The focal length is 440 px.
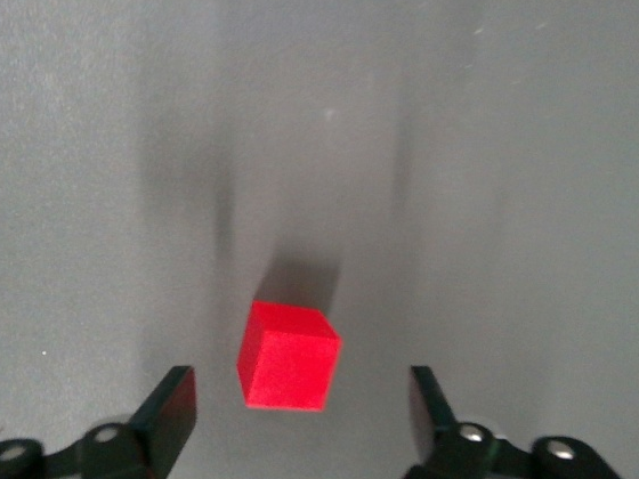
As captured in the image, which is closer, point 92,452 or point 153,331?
point 92,452

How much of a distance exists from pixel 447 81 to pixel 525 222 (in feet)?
0.302

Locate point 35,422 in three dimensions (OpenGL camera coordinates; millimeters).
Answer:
(-124, -80, -192)

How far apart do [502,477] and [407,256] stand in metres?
0.137

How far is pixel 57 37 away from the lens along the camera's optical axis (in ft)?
0.535

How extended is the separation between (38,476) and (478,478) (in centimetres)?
9.9

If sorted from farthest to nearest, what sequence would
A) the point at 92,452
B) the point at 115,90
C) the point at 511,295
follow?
the point at 511,295 → the point at 115,90 → the point at 92,452

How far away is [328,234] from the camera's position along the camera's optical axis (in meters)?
0.213

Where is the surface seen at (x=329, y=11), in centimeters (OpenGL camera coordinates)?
(0.4, 9.9, -18.9)

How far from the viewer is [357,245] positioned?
0.219 m

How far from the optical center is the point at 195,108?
0.183m

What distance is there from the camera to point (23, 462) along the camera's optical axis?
10.0cm

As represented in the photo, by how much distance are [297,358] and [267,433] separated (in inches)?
2.70

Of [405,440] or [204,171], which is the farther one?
[405,440]

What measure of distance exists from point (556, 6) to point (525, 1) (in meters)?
0.019

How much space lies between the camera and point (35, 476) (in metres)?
0.102

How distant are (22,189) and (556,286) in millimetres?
278

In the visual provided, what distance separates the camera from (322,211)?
209mm

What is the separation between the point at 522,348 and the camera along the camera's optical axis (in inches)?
10.49

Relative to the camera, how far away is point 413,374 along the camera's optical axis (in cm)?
14.7

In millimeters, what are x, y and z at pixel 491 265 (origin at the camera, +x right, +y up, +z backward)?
(96, -14, -246)

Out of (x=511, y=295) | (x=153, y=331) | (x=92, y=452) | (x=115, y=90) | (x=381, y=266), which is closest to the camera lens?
(x=92, y=452)

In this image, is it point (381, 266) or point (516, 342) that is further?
point (516, 342)
